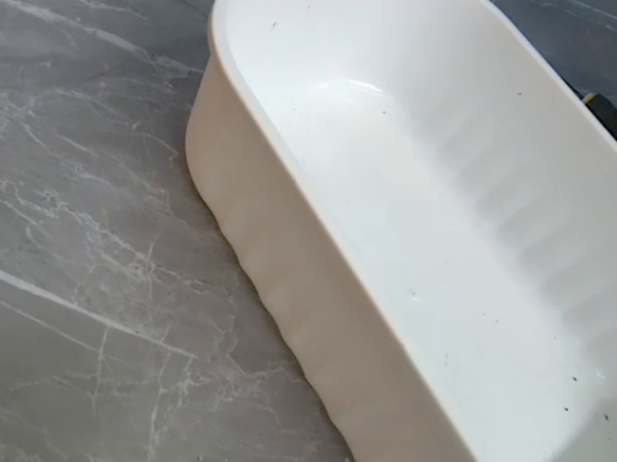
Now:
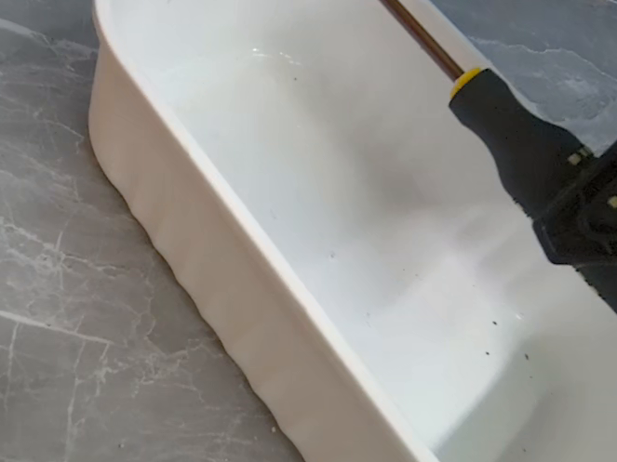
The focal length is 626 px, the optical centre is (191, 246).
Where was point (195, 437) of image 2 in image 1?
[271, 458]
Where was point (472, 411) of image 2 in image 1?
out of view
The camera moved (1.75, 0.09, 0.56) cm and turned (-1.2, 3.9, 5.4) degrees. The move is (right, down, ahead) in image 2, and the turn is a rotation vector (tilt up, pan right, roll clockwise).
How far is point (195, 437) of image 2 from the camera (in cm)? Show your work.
In image 1: (271, 458)
Lens distortion: small, but non-square pixels can throw off triangulation
Depth by eye ≈ 21.4 cm
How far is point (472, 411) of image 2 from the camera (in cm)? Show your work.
In image 1: out of view, so can't triangulate
Depth by eye ≈ 25.8 cm
